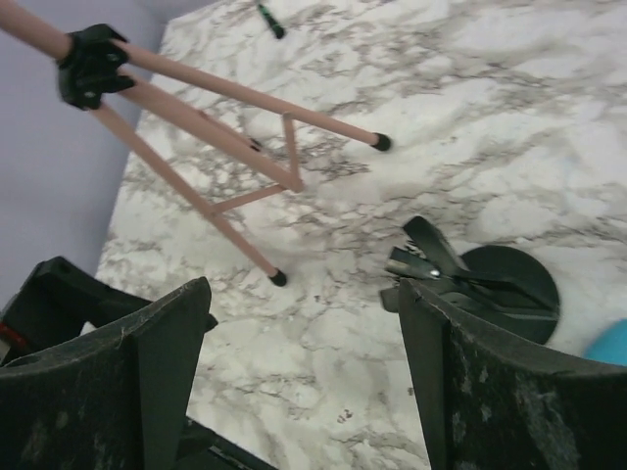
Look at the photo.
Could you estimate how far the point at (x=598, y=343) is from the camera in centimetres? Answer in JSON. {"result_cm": 30.2}
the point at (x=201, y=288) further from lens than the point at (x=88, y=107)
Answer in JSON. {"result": false}
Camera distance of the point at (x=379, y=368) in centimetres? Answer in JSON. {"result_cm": 41.8}
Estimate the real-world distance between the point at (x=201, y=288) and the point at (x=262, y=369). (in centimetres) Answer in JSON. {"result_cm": 39.1}
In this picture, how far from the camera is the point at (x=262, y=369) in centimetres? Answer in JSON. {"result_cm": 50.0}
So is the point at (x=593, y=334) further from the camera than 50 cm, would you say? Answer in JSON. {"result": false}
